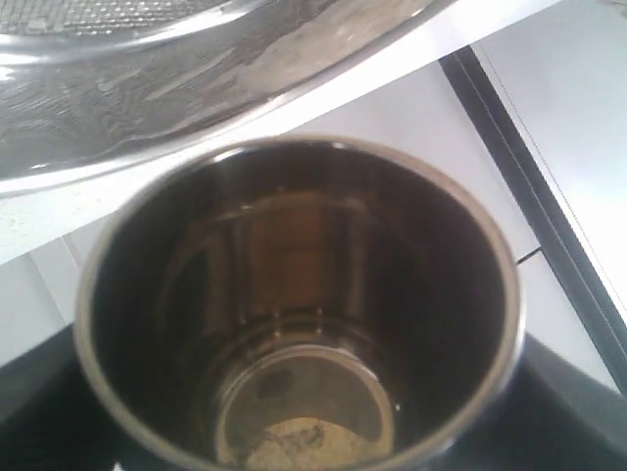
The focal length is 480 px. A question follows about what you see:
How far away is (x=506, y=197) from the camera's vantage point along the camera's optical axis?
911 millimetres

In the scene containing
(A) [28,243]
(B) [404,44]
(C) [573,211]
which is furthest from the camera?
(C) [573,211]

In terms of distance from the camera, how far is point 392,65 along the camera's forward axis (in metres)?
0.476

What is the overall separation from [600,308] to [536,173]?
263 millimetres

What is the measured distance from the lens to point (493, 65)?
91.9 centimetres

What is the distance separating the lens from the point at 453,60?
944 millimetres

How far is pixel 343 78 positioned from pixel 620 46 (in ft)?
2.453

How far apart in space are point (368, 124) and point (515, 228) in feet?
1.104

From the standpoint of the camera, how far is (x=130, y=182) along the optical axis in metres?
0.389

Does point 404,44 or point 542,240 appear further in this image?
point 542,240

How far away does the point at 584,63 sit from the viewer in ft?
2.989

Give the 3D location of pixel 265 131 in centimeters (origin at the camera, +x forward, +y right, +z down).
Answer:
(46.5, -4.6, -8.1)

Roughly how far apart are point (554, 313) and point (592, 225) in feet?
0.566

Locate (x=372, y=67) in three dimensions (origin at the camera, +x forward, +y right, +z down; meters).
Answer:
(0.446, 0.055, -0.137)

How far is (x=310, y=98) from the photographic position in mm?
436

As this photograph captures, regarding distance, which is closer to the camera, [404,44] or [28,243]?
[28,243]

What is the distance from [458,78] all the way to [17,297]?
2.765ft

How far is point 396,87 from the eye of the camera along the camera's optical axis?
95.0 centimetres

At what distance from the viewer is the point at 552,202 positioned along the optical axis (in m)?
0.890

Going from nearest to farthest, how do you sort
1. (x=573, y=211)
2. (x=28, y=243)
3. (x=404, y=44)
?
(x=28, y=243), (x=404, y=44), (x=573, y=211)

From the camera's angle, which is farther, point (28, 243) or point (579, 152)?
point (579, 152)

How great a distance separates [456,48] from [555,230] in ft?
1.607

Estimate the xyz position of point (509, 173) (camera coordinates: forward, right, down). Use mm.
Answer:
(916, 371, -80)
